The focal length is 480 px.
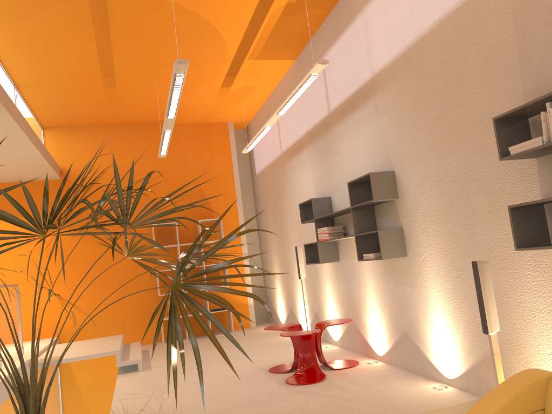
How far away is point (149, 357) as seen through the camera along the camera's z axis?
6879mm

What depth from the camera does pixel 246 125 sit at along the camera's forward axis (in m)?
9.44

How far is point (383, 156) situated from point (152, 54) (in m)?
3.21

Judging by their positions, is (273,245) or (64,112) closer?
(64,112)

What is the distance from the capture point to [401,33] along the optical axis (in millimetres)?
4095

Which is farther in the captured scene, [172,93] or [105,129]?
[105,129]

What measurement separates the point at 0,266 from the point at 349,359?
5.85 meters

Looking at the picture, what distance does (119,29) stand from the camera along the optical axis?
521 cm

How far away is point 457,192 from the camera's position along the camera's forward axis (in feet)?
11.7

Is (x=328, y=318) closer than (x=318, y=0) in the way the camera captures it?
No

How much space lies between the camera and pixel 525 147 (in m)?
2.62

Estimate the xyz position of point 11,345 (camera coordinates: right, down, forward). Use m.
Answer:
(-2.80, 1.47, 5.05)

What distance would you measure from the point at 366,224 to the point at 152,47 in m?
3.30

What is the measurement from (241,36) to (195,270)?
4364mm

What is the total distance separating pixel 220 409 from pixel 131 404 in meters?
1.02

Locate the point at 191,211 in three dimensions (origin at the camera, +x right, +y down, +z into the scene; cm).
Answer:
(-154, 8, 865)

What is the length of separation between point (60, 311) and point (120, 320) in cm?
96

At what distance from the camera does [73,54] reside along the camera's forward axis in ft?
18.6

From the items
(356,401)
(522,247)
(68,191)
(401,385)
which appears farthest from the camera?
(401,385)

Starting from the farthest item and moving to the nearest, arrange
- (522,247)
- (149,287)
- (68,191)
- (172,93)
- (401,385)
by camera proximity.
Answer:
1. (149,287)
2. (172,93)
3. (401,385)
4. (522,247)
5. (68,191)

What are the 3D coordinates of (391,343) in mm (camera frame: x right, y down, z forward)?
(1138, 1345, 4704)

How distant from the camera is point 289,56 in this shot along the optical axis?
6.46m

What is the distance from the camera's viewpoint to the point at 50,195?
8.04 m
